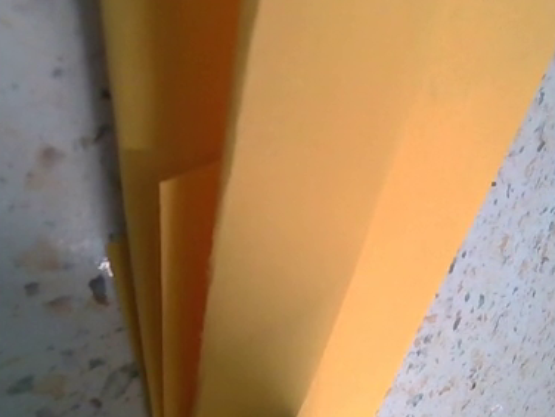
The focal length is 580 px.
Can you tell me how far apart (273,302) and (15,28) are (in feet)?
0.140

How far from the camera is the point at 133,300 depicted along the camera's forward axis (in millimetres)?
63

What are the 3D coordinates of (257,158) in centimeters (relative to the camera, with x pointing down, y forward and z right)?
(-0.5, 6.5, -0.2)

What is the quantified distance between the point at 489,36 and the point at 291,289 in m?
0.055

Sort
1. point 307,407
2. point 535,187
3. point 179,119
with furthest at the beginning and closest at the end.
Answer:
point 535,187 > point 307,407 > point 179,119

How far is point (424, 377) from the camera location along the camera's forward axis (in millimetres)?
119

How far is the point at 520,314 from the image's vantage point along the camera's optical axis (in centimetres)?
14.7

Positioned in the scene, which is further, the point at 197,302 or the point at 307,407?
the point at 307,407

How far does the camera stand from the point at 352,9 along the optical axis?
69mm

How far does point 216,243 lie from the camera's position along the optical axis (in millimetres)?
65

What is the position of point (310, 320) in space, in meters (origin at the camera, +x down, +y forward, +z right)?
(0.016, 0.081, 0.005)

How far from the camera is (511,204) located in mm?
125

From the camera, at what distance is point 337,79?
2.77 inches

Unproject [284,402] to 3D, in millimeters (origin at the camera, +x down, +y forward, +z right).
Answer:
(29, 83, 1)

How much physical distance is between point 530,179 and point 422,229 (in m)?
0.043

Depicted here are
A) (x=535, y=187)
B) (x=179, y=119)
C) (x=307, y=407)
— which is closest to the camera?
(x=179, y=119)

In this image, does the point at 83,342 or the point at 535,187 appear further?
the point at 535,187

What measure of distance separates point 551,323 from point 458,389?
0.053 m

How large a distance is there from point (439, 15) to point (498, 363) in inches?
3.90

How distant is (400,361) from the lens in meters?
0.110

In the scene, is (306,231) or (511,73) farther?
(511,73)

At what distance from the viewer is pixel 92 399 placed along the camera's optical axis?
6.3 centimetres

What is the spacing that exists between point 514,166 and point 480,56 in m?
0.033
